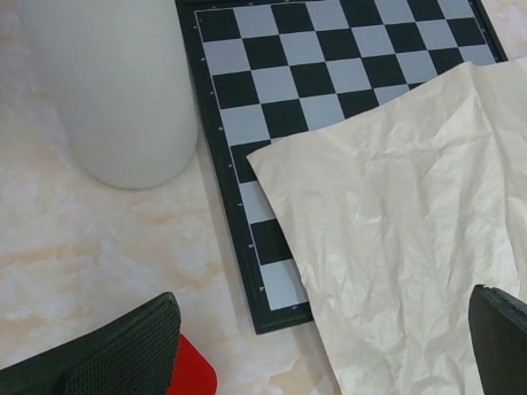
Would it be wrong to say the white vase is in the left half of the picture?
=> no
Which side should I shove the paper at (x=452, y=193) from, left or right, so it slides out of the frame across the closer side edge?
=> left
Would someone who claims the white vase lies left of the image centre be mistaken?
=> no
